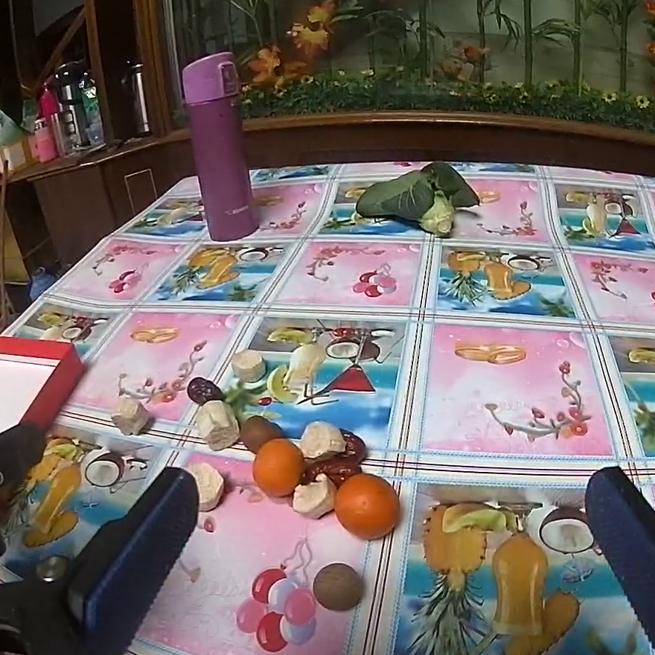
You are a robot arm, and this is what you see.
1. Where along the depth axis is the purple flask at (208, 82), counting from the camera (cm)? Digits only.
40.2
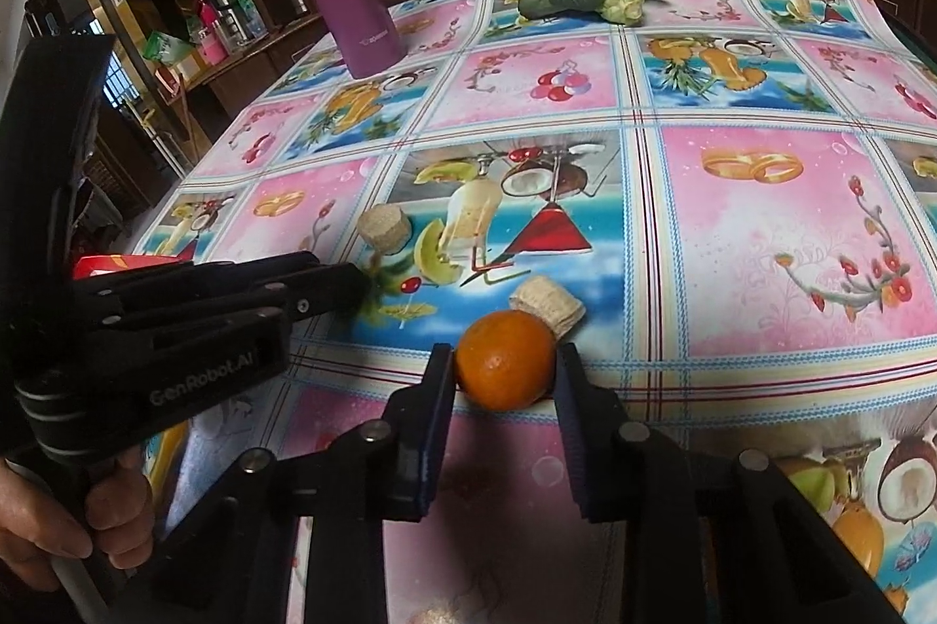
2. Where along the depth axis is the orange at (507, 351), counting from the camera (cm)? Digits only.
10.8
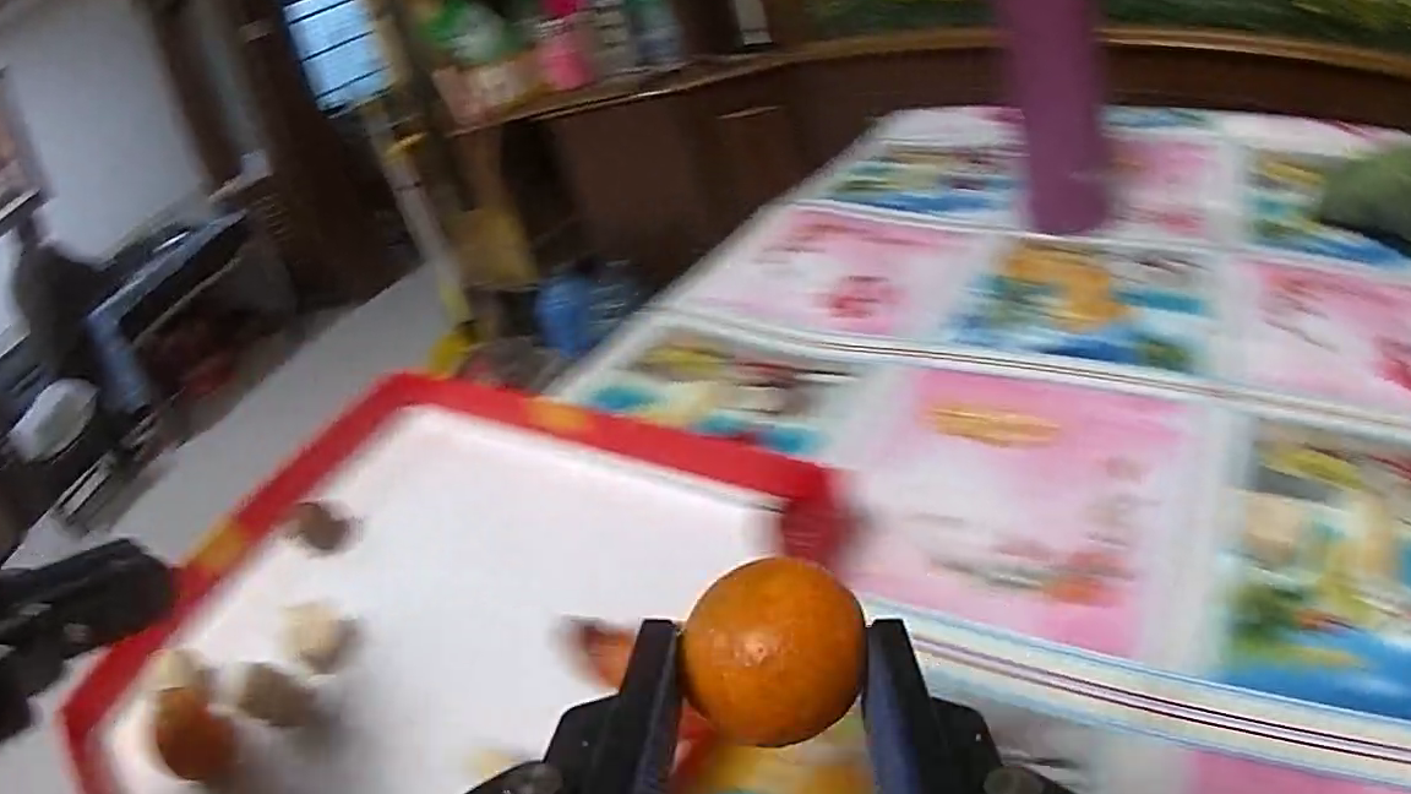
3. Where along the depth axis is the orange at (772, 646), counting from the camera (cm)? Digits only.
10.8
